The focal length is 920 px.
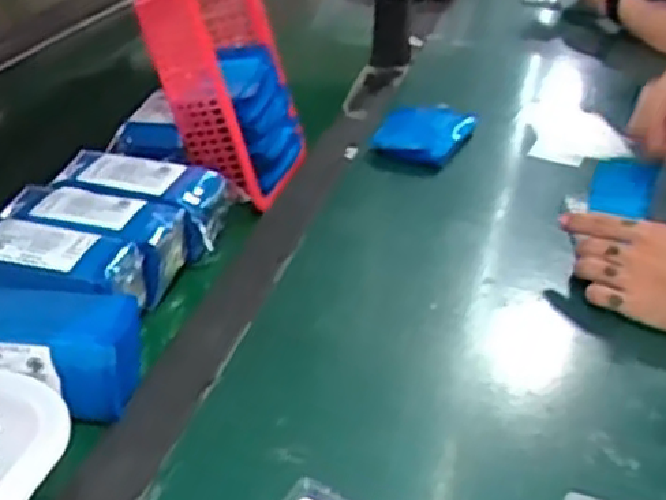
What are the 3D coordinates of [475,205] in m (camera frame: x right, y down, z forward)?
(0.134, -0.042, 0.859)

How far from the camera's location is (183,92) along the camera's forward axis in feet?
2.548

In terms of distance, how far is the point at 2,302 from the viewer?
1.859 ft

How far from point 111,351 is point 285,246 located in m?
0.270

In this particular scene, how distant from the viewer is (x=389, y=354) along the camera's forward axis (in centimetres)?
64.3

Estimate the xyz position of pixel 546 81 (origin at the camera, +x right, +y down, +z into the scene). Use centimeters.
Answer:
(33.6, -26.5, 143.5)

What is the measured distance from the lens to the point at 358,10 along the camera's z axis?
170.1 cm

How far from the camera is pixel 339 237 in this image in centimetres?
80.0

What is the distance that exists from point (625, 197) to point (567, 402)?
0.249 meters

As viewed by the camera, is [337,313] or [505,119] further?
[505,119]

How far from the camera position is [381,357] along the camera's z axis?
0.641 m

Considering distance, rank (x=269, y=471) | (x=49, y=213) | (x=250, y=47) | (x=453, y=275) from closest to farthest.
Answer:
1. (x=269, y=471)
2. (x=49, y=213)
3. (x=453, y=275)
4. (x=250, y=47)

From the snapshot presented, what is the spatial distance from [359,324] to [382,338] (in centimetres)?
2.1

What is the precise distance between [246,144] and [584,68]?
0.814m

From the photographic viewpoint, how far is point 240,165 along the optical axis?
2.617ft

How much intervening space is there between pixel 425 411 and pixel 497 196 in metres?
0.357

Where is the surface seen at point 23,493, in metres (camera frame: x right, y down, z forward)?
(-0.146, 0.115, 0.436)

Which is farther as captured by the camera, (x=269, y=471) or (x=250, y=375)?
(x=250, y=375)

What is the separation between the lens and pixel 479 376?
0.631m

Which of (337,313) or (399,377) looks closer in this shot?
(399,377)

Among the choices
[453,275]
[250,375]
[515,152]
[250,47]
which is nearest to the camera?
[250,375]

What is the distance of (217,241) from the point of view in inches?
29.31

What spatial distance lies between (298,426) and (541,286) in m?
0.289
